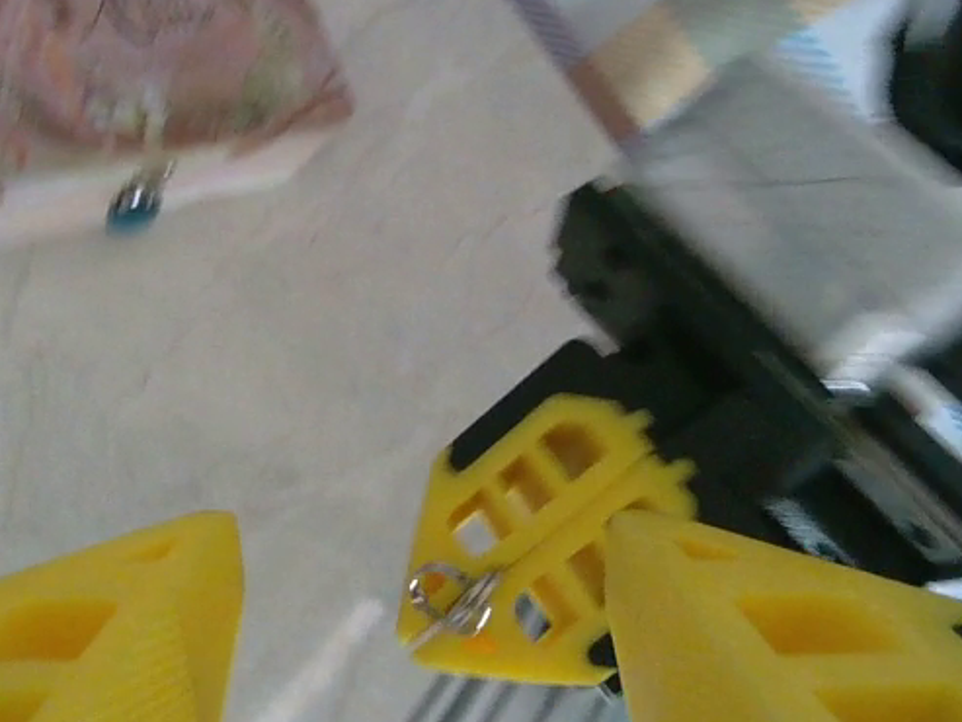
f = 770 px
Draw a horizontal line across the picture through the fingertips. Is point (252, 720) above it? no
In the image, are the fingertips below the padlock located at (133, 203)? yes
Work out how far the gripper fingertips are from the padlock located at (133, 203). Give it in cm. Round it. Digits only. 34
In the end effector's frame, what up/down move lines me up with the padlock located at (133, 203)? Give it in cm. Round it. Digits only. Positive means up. -7
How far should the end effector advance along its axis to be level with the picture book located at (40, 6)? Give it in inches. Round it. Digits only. 12
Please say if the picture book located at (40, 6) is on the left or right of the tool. left
